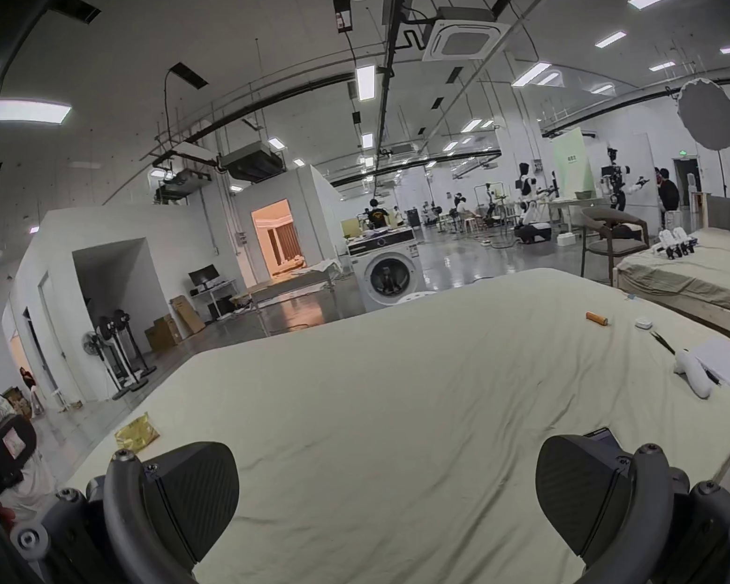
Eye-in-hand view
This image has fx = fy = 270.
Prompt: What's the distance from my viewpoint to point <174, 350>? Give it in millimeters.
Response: 4186mm

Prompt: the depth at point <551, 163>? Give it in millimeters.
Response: 5518mm

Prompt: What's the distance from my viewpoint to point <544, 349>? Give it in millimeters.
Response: 541mm

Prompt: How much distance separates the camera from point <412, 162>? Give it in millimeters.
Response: 7721mm

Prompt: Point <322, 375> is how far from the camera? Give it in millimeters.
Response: 766mm

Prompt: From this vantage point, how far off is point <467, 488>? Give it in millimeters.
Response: 298mm

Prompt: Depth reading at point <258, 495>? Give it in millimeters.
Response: 372mm

